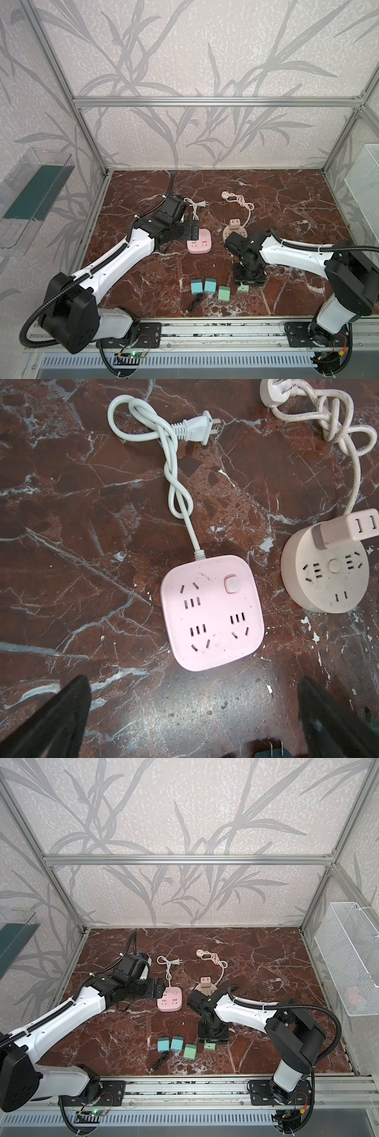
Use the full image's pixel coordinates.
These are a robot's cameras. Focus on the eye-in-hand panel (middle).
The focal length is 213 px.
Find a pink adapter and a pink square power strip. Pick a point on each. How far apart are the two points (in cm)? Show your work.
Pink adapter: at (349, 531), depth ≈ 20.2 cm
Pink square power strip: at (212, 612), depth ≈ 21.1 cm
Difference across the image ≈ 14.9 cm
Depth difference = 21.1 − 20.2 = 0.9 cm
Distance = √(difference across the image² + depth difference²) = √(14.9² + 0.9²) = 14.9 cm
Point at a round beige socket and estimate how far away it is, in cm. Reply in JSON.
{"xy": [325, 572], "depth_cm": 24.4}
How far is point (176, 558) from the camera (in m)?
0.239
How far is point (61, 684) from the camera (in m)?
0.204
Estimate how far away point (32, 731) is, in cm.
6.4
